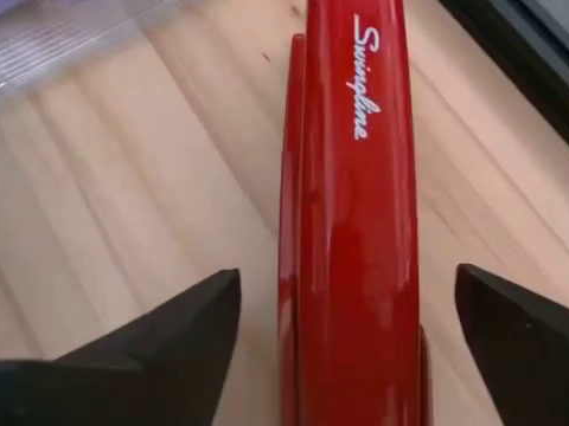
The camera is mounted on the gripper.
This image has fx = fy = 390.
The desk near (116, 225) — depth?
0.152 meters
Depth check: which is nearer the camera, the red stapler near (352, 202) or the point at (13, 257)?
the red stapler near (352, 202)
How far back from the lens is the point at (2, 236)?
0.152 meters
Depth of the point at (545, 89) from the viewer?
0.158 meters
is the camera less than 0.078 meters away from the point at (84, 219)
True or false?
false
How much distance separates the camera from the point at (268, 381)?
0.134 meters
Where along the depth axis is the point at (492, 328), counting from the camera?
0.084 meters
